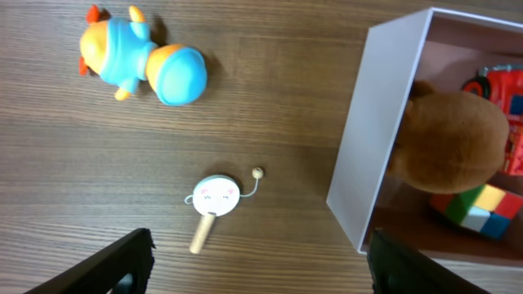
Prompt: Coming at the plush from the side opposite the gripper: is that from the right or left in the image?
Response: Right.

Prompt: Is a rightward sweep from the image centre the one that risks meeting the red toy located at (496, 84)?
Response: Yes.

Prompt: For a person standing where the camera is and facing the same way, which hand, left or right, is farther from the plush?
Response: Left.

